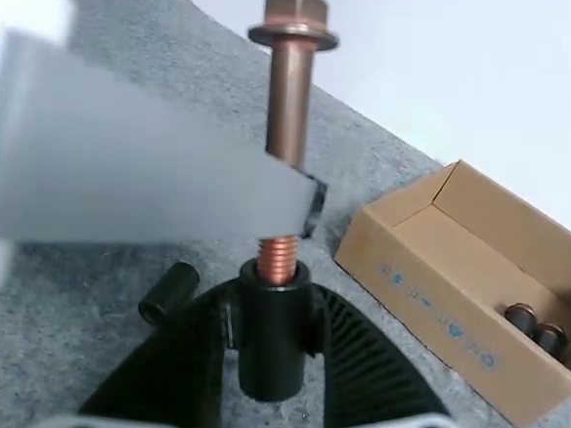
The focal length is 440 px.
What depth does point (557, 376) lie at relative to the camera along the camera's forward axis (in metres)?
0.22

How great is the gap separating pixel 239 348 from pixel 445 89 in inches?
16.08

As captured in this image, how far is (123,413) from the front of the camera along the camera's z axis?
0.249 feet

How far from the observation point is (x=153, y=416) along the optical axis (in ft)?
0.25

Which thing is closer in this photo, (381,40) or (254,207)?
(254,207)

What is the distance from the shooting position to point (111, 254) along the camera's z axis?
0.859 feet

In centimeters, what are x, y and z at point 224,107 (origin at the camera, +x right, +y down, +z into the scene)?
(-6.1, -10.6, 44.1)

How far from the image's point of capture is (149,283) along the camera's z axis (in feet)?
0.83

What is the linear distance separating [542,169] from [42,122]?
1.512ft

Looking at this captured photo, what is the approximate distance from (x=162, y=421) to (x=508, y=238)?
0.35 meters

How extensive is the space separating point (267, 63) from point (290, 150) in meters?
0.49

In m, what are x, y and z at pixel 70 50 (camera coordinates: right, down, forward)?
(-0.212, -0.162, 0.443)

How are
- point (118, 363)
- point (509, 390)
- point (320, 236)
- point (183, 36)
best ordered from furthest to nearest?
point (183, 36) → point (320, 236) → point (509, 390) → point (118, 363)

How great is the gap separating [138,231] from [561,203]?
454 millimetres

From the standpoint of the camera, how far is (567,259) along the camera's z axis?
1.100ft

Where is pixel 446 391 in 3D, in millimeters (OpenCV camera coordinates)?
(92, 101, 252)

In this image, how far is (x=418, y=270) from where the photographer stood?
0.26 m

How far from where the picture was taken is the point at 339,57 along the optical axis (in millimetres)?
519

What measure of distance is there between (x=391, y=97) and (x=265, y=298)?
426 millimetres

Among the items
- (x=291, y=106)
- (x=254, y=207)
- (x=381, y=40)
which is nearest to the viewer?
(x=254, y=207)

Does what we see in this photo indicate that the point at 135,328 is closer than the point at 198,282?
Yes

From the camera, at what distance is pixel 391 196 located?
30.8 centimetres

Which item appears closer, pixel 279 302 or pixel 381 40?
pixel 279 302
